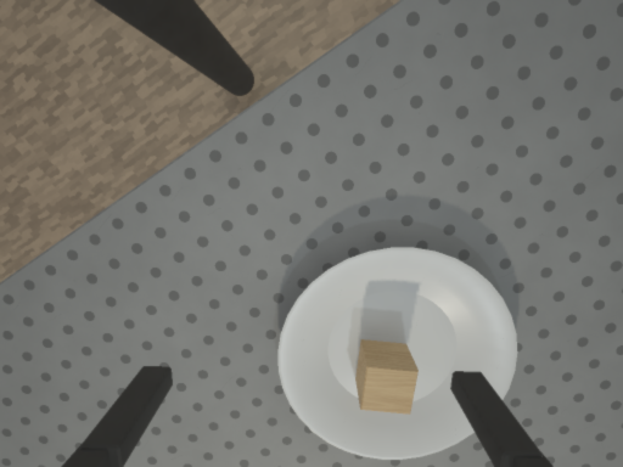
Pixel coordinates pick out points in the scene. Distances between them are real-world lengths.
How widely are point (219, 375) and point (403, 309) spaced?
18.0 centimetres

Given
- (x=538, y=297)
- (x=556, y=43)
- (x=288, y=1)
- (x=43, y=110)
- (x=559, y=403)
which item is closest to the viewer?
(x=556, y=43)

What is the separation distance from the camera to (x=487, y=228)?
286 millimetres

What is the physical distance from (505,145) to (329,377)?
246 millimetres

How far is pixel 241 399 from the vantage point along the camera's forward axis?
0.33 m

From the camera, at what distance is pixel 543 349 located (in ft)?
1.02

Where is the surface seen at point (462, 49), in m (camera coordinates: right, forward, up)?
(0.112, 0.256, 0.136)

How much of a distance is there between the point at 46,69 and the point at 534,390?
136.2 cm

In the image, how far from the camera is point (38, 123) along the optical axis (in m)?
1.05

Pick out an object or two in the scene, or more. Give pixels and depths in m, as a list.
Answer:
- plate [394,311]: 0.300 m
- cube [386,377]: 0.270 m

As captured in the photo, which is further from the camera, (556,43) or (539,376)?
(539,376)

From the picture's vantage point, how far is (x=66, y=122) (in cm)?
105.3

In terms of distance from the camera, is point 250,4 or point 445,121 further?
point 250,4

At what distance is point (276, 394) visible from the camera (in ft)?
1.07

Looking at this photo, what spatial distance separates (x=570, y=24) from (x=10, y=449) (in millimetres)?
620

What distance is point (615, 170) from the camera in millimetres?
274

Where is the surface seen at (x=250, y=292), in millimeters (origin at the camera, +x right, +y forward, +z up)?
(-54, 303, -52)

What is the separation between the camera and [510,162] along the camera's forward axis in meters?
0.27
